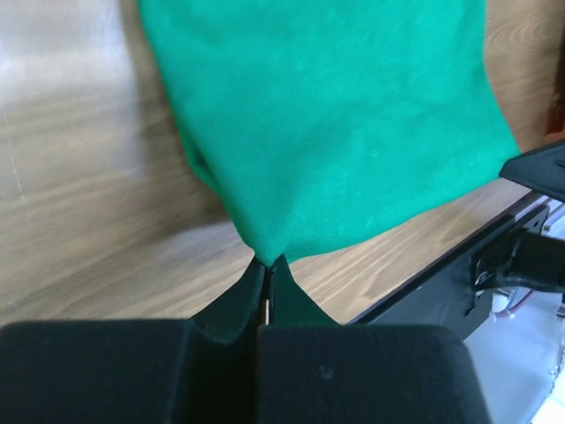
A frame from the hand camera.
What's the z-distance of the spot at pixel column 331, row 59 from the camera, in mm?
Approximately 194mm.
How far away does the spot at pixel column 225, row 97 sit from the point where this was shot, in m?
Approximately 0.160m.
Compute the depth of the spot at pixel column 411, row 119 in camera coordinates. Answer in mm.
Approximately 221mm.
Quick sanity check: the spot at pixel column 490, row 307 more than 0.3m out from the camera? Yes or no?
Yes.
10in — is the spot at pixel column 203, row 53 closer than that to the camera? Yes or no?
Yes.
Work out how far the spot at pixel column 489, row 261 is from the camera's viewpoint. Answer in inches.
Approximately 15.9in.
